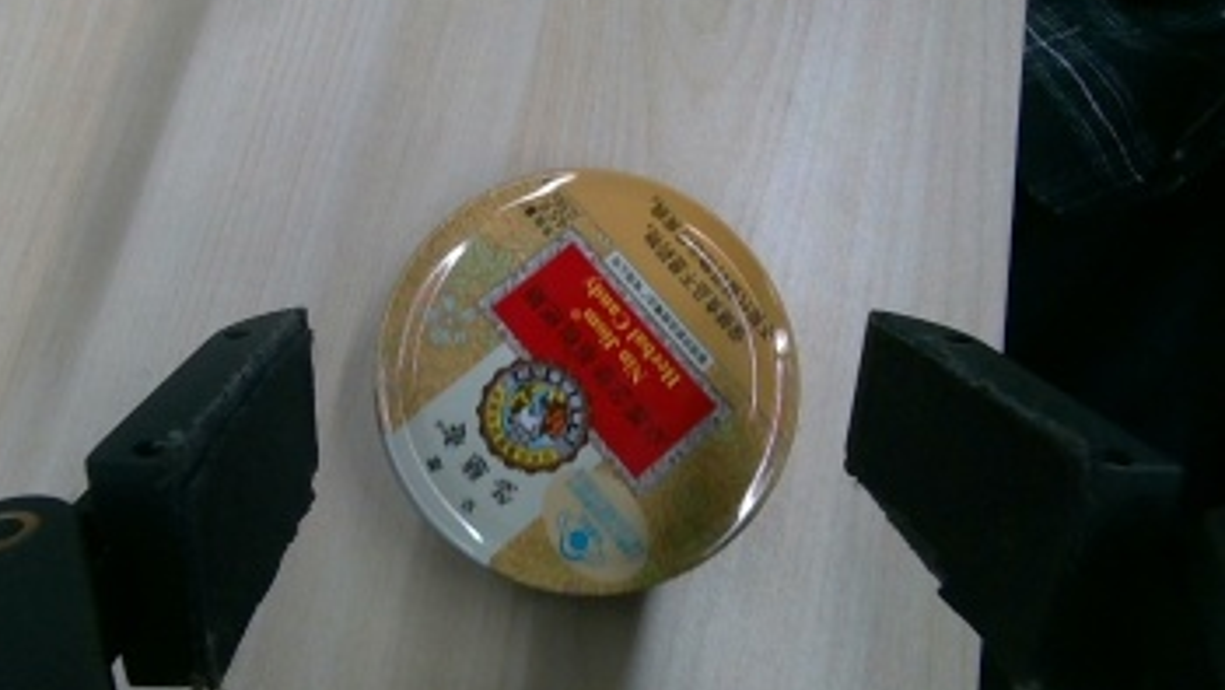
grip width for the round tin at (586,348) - 68 millimeters
